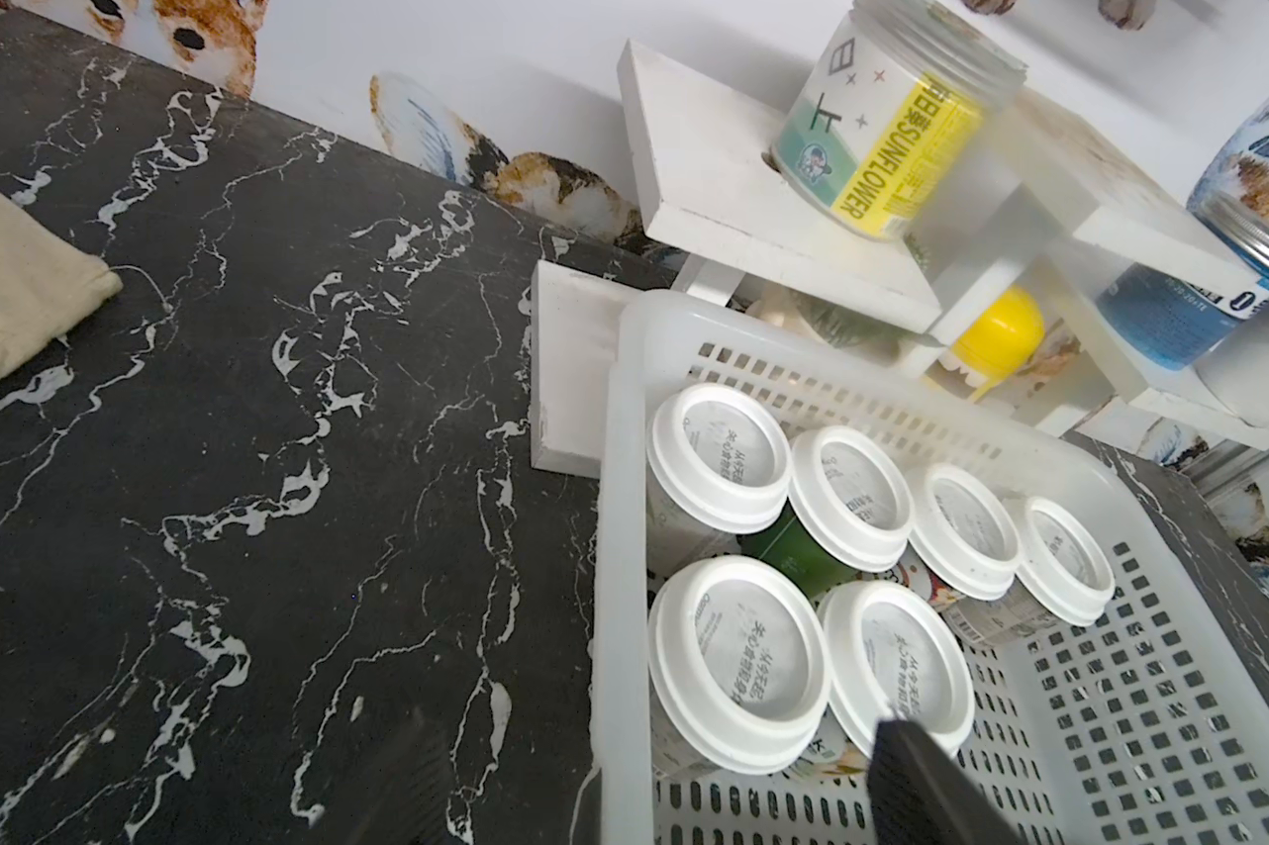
Input: To reach the white lattice basket located at 1130,758, which vertical direction in the picture must the jar located at 906,82 travel?
Output: down
Input: Is the jar located at 906,82 too wide to fit in the gripper, which opens to 9.4 centimetres? Return a boolean.
Output: false
Input: Up or down in the image: which way must the yogurt cup located at 733,634 move to reach the jar located at 906,82?
Output: up
Input: With the jar located at 906,82 as the goal, is the required motion of the white lattice basket located at 1130,758 to the left or to the right in the image?
Output: left
Input: To bring the yogurt cup located at 733,634 to the white lattice basket located at 1130,758, should the robot move it toward the left or the right side of the image?
Output: right
